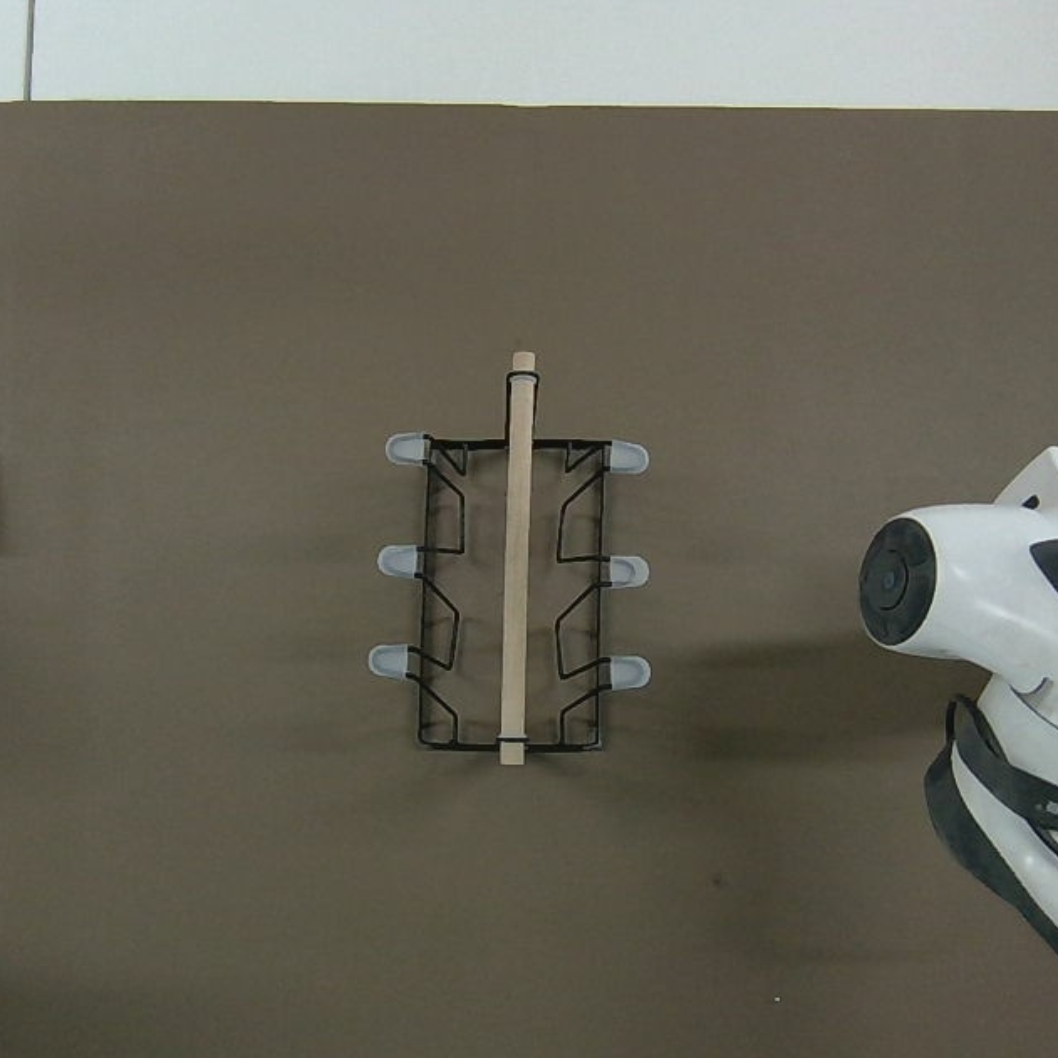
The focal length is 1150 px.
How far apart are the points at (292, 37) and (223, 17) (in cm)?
5.7
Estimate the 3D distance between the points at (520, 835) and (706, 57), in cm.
62.3
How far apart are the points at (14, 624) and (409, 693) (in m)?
0.30
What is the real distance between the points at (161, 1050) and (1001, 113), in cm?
94.9
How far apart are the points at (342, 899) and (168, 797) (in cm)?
14.8
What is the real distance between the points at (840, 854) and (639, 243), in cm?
48.5
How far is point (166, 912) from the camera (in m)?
0.83
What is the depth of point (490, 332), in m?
0.88
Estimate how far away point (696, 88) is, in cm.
90.3
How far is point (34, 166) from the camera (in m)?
0.89
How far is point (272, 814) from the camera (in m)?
0.84
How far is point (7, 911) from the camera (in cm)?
82.1
